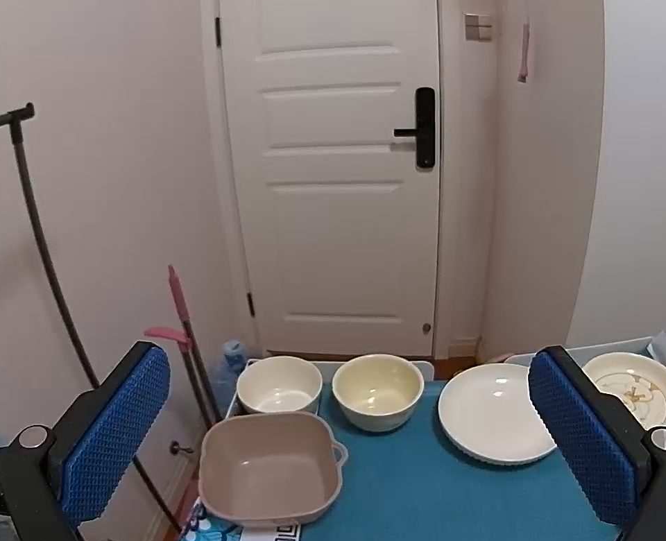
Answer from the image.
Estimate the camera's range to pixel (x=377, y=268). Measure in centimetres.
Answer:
163.0 cm
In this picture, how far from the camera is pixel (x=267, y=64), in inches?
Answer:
52.7 in
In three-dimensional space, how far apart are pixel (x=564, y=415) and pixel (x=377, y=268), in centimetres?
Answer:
154.9 cm
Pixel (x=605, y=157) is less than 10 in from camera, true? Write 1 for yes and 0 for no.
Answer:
0
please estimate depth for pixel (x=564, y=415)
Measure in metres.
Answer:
0.086 m
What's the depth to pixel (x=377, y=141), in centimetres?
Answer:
140.8 cm
